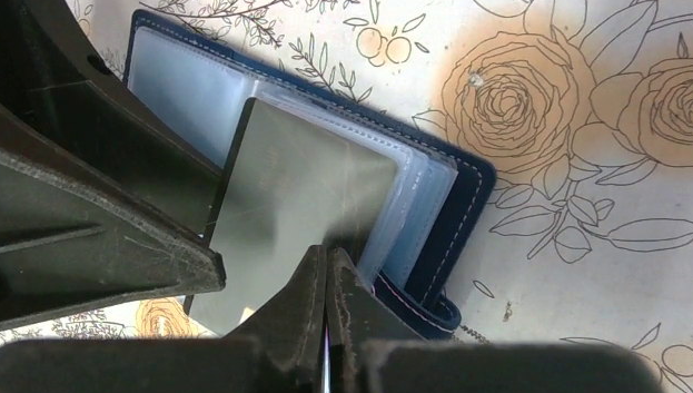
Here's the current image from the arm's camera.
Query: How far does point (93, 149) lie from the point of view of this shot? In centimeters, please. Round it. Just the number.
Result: 17
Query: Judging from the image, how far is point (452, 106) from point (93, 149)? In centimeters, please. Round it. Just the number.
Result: 12
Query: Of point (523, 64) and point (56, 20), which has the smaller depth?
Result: point (523, 64)
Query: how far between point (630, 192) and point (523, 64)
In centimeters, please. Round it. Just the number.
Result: 4
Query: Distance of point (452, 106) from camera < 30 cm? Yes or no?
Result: Yes
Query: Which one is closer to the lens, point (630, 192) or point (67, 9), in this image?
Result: point (630, 192)
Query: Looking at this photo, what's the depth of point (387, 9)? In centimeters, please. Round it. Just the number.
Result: 15
